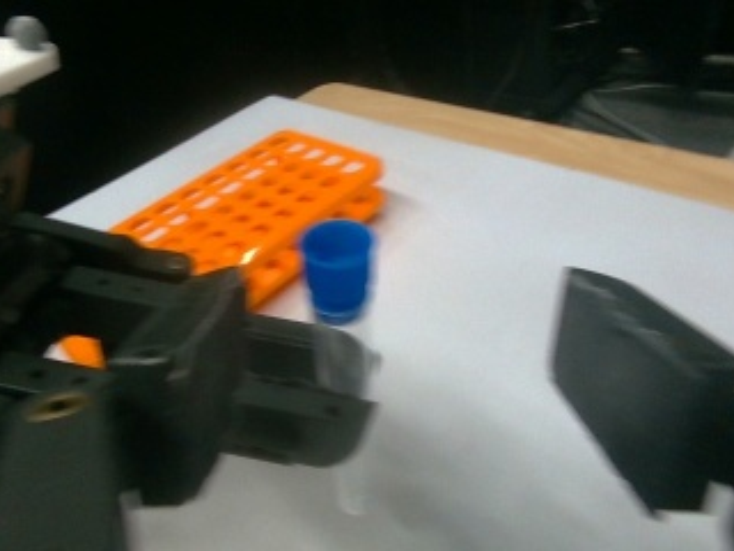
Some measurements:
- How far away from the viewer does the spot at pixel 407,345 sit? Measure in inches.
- 11.7 in
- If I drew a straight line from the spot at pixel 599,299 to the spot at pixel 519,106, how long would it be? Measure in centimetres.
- 165.5 cm
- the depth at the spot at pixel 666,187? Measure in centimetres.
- 40.0 cm
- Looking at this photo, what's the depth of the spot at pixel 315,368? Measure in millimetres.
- 137 mm
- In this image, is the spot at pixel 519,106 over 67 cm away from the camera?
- Yes
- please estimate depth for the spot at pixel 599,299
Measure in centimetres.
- 8.7 cm
